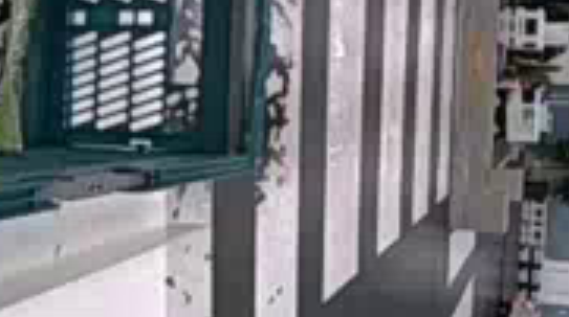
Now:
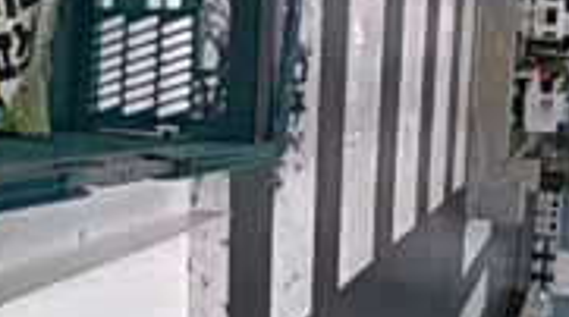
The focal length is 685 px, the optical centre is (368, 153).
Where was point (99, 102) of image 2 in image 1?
[72, 117]
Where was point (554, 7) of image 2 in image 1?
[534, 18]
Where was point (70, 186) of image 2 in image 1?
[38, 199]
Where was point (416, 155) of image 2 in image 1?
[399, 166]
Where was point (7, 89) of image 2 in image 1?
out of view
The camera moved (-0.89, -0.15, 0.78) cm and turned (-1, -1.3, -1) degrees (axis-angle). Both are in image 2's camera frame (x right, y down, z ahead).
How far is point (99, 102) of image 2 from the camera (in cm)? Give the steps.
Match in image 1: (72, 117)
Lens distortion: small
With the camera's turn undone = (72, 117) rotated by (1, 1.3, 1) degrees = (91, 100)
Parallax in x = 91 - 99 = -8 px, too small to triangulate
Estimated depth ≈ 47.2 cm
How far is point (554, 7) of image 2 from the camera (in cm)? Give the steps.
Match in image 1: (534, 18)
Lens distortion: small
With the camera's turn undone = (534, 18) rotated by (1, 1.3, 1) degrees = (554, 8)
Parallax in y = 8 - 7 = 1 px, too small to triangulate
Estimated depth ≈ 888.0 cm
